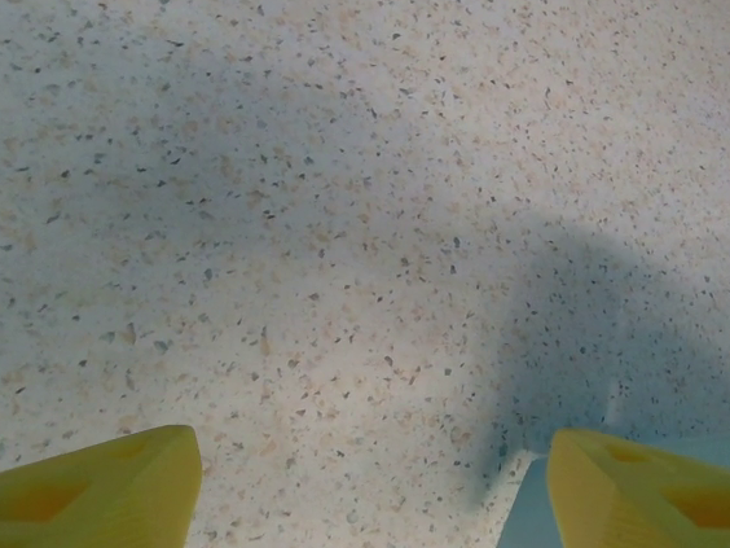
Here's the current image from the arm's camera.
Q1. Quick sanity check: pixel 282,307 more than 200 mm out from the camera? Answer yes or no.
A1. no

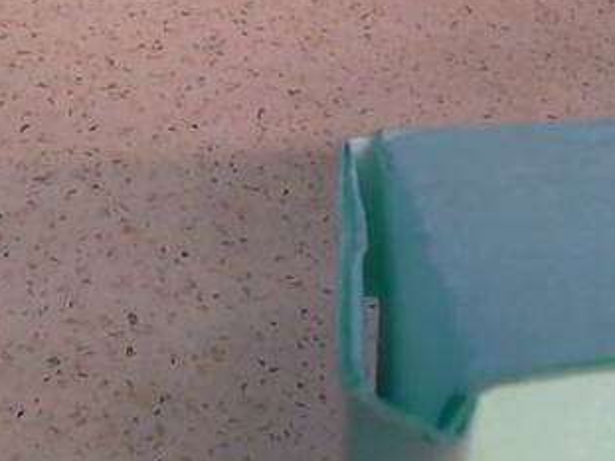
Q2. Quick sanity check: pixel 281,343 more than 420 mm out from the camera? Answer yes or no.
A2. no

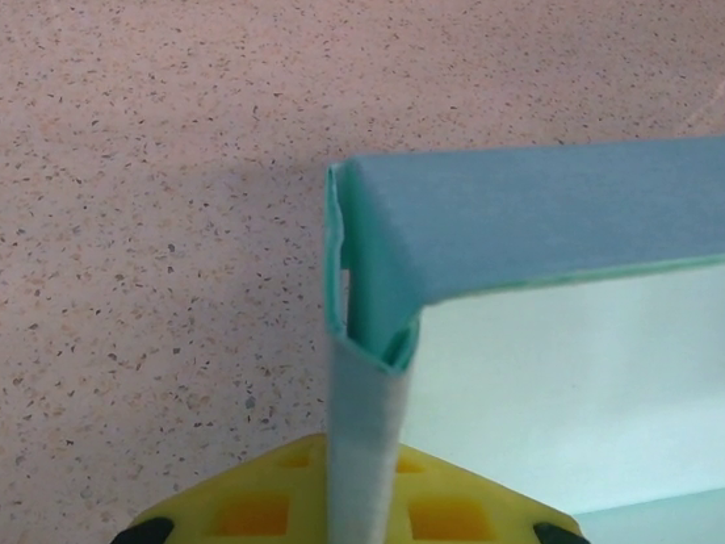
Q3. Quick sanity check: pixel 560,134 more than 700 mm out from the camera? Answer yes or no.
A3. no

